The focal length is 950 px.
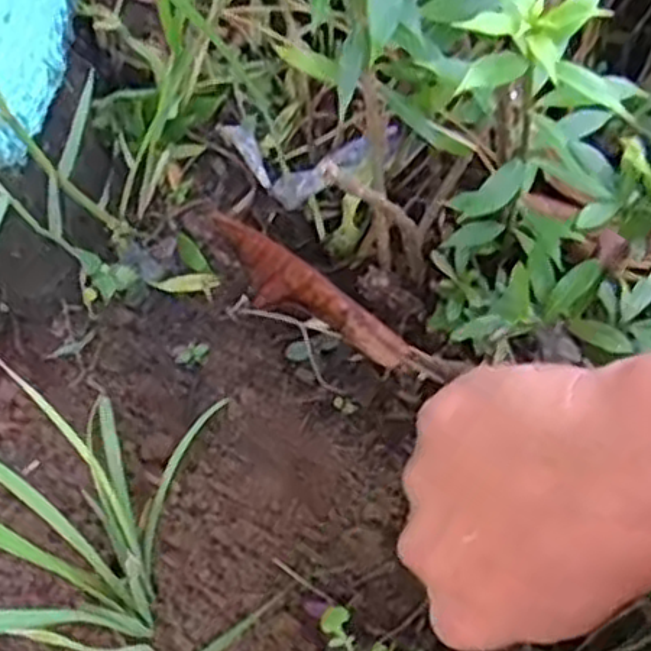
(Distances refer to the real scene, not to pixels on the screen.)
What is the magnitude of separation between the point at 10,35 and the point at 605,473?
13.98 inches

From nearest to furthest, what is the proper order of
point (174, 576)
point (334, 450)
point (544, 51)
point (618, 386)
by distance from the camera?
point (618, 386) → point (544, 51) → point (174, 576) → point (334, 450)

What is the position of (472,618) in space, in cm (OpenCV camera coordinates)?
(4.3, 8.5, 27.8)

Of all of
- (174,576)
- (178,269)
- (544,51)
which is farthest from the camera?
(178,269)

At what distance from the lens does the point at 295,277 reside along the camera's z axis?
567mm

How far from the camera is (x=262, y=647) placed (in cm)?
50.3

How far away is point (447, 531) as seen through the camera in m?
0.275

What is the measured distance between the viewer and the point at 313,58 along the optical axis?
1.523 ft

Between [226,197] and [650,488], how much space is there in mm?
452

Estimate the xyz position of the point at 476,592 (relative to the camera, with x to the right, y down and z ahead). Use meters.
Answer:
(0.043, 0.076, 0.273)

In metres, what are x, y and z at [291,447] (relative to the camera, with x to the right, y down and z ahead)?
(-0.021, 0.074, 0.581)

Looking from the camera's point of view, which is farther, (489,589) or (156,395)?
(156,395)

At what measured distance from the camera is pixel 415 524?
11.15 inches

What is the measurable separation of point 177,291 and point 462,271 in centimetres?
19.2

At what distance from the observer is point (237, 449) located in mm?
590

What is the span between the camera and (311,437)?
576 millimetres

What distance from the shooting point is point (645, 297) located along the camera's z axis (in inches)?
16.74

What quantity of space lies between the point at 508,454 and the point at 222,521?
32.2 centimetres

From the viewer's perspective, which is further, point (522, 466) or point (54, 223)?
point (54, 223)

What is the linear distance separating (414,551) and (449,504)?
21mm

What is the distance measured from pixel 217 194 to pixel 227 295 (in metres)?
0.080

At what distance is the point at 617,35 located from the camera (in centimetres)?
64.0

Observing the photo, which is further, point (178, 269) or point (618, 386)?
point (178, 269)
